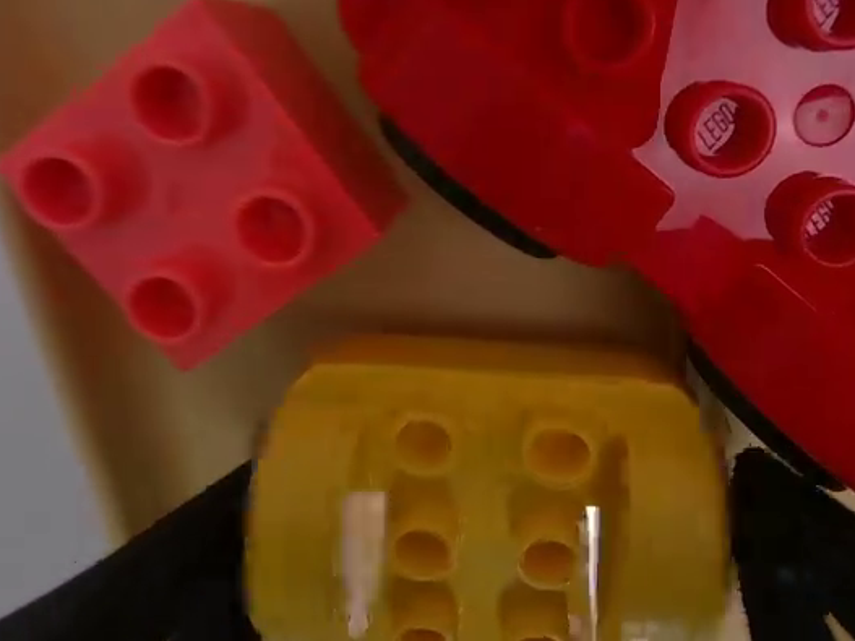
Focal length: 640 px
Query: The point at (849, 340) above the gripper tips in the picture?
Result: yes
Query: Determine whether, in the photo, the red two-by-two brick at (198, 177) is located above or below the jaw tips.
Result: above
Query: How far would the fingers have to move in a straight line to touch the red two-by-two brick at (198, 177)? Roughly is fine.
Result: ~6 centimeters
